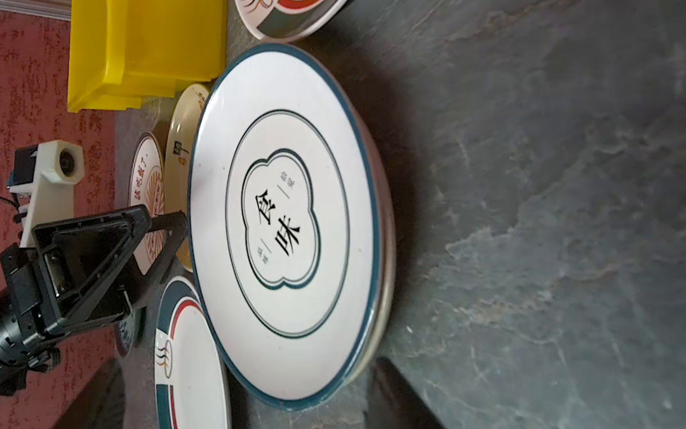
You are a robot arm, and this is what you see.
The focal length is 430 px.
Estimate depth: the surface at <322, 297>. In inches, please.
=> Roughly 8.6 in from the viewpoint.
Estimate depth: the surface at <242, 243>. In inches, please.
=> Roughly 10.9 in from the viewpoint.
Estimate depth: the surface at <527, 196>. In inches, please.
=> Roughly 6.3 in from the viewpoint.
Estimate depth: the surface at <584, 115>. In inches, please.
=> Roughly 5.7 in from the viewpoint.
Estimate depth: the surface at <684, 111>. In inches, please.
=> Roughly 5.1 in from the viewpoint.
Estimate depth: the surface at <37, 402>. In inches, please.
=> Roughly 26.4 in from the viewpoint.
